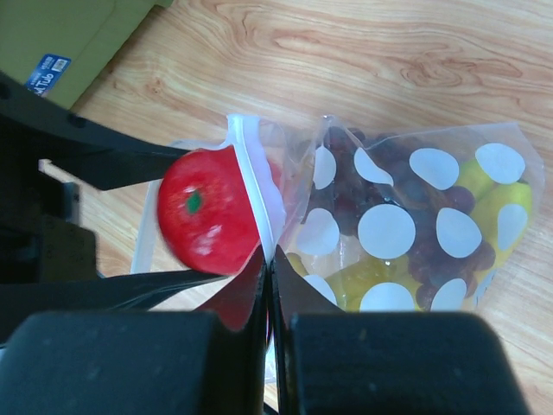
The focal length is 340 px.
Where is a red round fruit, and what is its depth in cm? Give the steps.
Location: (206, 220)
Edge pixels: (186, 154), (222, 274)
Apparent span = sqrt((222 - 186)^2 + (274 - 154)^2) = 125 px
True span: about 6.6 cm
Distance from the camera = focal length * true span / apparent span = 340 * 6.6 / 125 = 18.0 cm
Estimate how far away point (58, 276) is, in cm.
15.9
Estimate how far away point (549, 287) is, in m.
0.238
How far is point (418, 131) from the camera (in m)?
0.269
